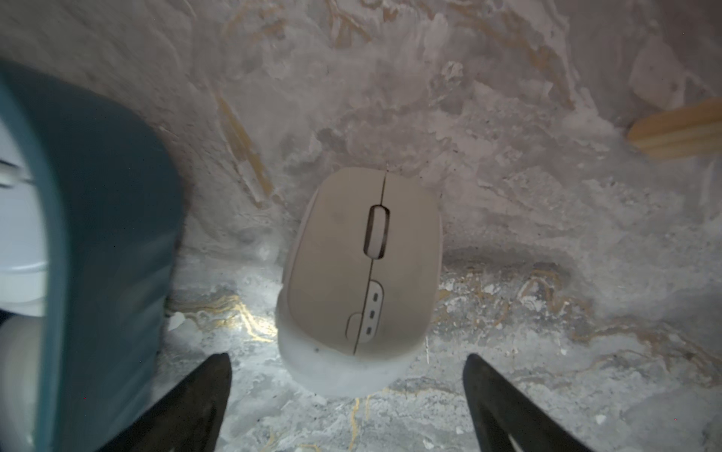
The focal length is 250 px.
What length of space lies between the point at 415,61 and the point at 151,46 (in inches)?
4.70

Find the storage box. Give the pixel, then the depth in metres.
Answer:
(98, 235), 0.074 metres

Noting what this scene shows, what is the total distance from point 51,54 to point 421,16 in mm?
170

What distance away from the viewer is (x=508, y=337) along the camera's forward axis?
0.438 ft

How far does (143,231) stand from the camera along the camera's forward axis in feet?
0.312

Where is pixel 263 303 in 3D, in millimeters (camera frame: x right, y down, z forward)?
(-45, 40, 135)

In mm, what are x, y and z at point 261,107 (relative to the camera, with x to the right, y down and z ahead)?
(-40, -50, 117)

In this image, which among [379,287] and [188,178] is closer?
[379,287]

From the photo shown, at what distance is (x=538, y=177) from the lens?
0.118 metres

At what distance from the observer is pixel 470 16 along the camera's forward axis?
108mm

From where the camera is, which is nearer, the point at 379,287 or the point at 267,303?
the point at 379,287

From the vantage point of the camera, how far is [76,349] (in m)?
0.073

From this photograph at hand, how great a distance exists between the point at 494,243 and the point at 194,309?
16.0 cm

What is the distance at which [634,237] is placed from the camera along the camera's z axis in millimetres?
122

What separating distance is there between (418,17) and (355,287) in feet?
0.359

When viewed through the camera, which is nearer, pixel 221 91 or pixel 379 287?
pixel 379 287

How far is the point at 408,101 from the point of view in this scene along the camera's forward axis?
115 millimetres

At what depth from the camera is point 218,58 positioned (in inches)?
4.51
